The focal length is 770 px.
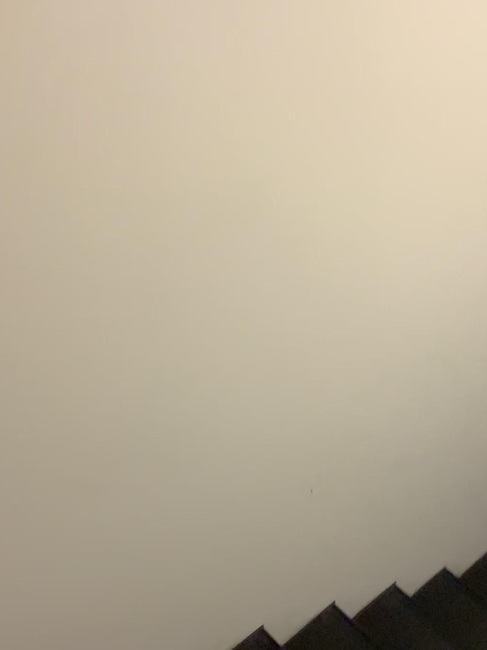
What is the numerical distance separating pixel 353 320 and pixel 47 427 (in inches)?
30.3

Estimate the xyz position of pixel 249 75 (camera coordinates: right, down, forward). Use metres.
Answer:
(0.01, -0.41, 1.30)

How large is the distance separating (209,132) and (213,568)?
1051 mm

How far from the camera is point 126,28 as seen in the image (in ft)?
3.71

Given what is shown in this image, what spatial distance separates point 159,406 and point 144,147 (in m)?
0.51

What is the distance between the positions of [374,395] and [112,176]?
40.3 inches

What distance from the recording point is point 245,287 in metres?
1.51

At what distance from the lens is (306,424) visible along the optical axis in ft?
6.01

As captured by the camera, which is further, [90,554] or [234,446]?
[234,446]

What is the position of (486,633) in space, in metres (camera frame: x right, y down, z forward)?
(0.80, 1.01, 2.46)

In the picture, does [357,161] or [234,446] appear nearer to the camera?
[357,161]

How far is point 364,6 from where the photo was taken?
1409 mm

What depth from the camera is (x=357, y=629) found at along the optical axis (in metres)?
2.31

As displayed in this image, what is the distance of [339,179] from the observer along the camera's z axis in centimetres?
155

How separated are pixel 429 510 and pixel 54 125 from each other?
6.04 ft

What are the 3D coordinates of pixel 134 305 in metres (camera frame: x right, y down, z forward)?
(-0.19, -0.03, 1.35)

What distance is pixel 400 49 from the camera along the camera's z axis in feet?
4.97

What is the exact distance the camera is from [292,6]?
1.30 m

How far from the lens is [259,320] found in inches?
61.9

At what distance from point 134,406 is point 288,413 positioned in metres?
0.45
